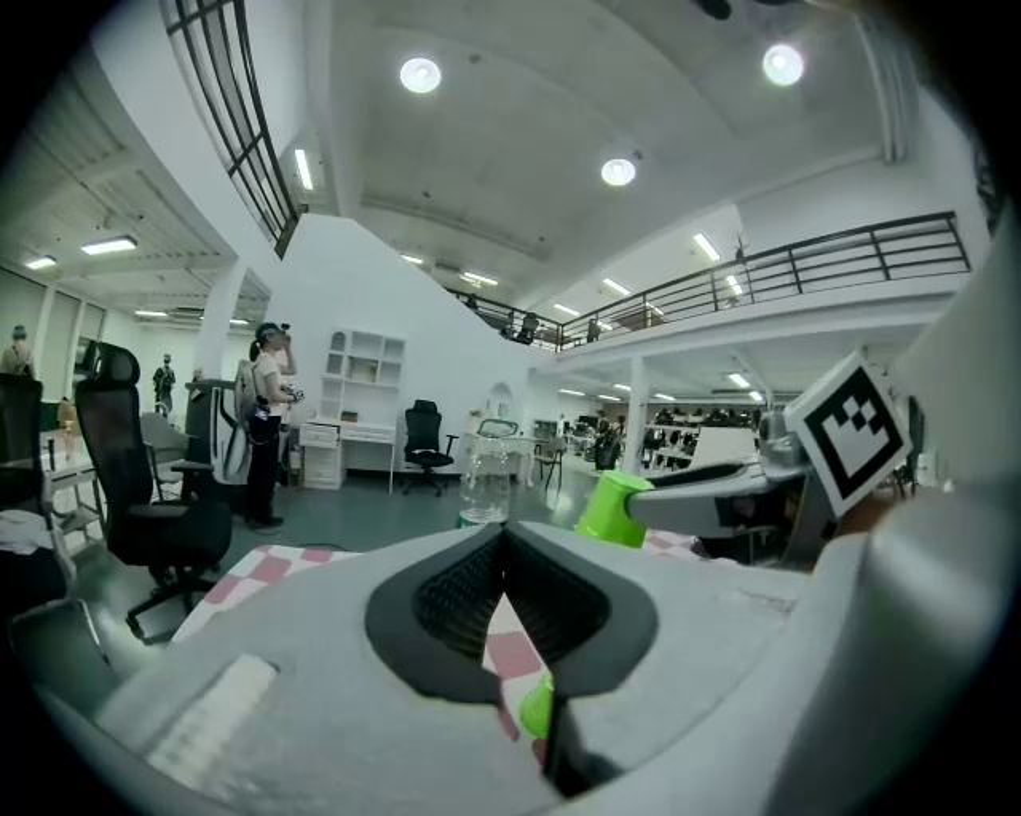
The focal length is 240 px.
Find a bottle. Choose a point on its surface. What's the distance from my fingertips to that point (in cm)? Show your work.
Where the fingertips would meet: pixel (518, 514), depth ≈ 11.0 cm
Bottle: pixel (487, 474), depth ≈ 38.5 cm
Forward = object depth - fingertip depth = 38.5 - 11.0 = 27.5 cm
Right of the fingertips ≈ -3.2 cm
Down from the fingertips ≈ 6.3 cm
Straight-line distance = √(forward² + right² + down²) = √(27.5² + (-3.2)² + 6.3²) = 28.4 cm
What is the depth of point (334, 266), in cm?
262.6
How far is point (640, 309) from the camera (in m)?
4.551
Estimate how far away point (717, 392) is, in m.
5.918
